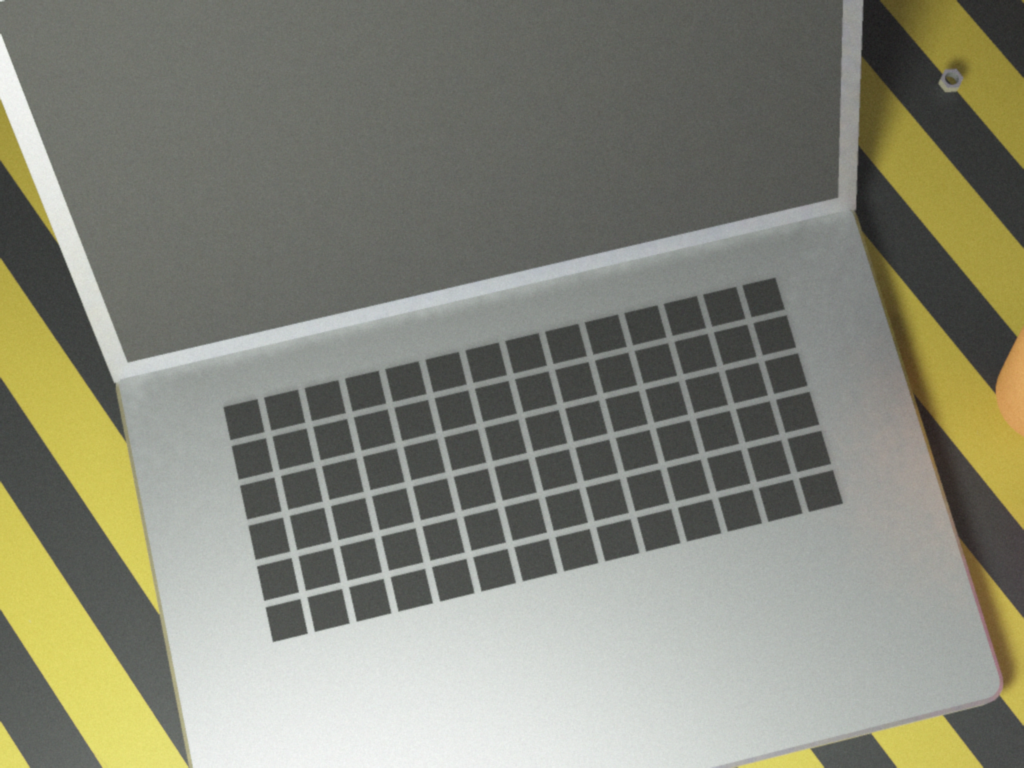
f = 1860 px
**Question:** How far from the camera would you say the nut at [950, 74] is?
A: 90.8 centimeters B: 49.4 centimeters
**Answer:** A

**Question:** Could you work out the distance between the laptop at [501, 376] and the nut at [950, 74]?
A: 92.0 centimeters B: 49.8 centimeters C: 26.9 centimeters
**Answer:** C

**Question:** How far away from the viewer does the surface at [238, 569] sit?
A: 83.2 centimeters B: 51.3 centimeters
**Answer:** A

